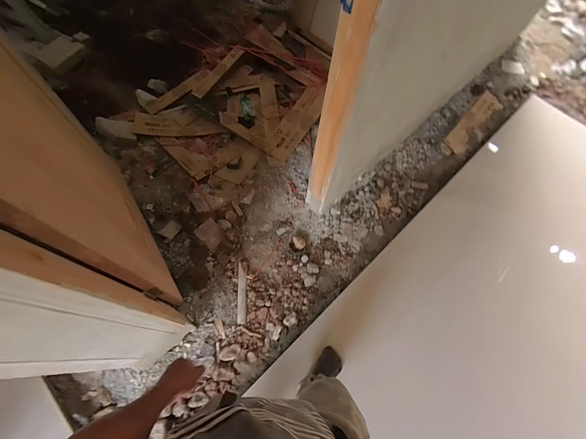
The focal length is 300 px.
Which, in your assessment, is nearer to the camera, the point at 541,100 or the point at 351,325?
the point at 351,325

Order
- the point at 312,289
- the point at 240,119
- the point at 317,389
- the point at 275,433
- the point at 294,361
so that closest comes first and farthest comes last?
the point at 275,433
the point at 317,389
the point at 294,361
the point at 312,289
the point at 240,119

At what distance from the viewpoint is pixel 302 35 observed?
1.932 m

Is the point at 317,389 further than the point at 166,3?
No

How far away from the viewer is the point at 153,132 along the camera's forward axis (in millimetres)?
1554

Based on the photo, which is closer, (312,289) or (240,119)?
(312,289)

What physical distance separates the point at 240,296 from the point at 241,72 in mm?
1302

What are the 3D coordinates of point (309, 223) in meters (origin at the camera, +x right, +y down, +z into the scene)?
(0.080, 0.018, 1.478)

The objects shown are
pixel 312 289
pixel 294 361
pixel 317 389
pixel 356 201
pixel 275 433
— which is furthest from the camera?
pixel 356 201

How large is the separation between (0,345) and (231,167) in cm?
123.1

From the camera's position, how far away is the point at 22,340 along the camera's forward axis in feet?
1.729

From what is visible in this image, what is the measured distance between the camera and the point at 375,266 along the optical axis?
56.97 inches

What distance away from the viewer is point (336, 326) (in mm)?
1336

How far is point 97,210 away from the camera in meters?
0.948

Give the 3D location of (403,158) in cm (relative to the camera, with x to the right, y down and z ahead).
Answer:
(59.7, -33.1, 162.3)

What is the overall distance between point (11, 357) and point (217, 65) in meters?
1.698

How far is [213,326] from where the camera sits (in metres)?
1.291

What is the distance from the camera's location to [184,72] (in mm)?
1757

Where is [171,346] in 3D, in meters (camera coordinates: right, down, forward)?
(-0.487, 0.512, 1.211)

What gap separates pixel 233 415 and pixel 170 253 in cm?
111.1

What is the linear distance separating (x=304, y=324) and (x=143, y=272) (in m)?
0.675

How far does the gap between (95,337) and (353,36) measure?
2.992 ft

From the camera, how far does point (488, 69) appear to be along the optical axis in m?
1.847
